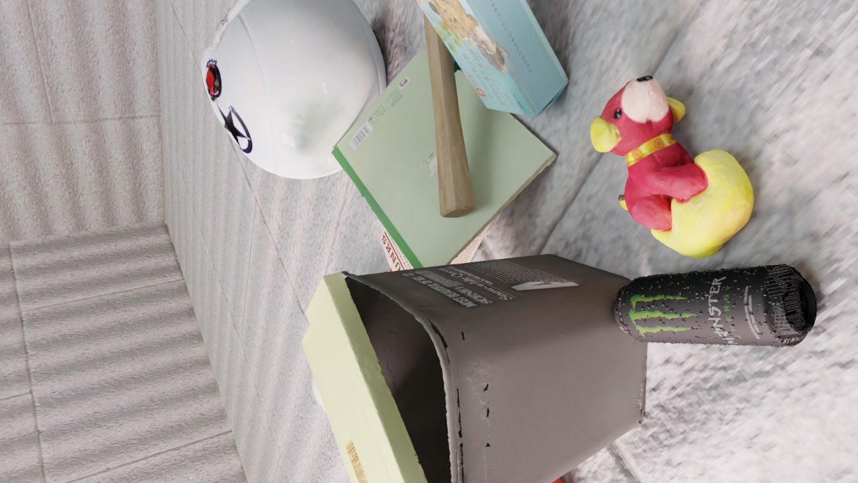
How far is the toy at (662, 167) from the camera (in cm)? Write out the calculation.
Edge pixels: (605, 104), (732, 237)
Physical size ≈ 13.6 cm
Size in pixels = √((732 - 605)² + (237 - 104)²) = 184 px
Focal length ≈ 620 px
Distance from the camera = focal length × physical size / size in pixels = 620 × 13.6 / 184 = 45.8 cm
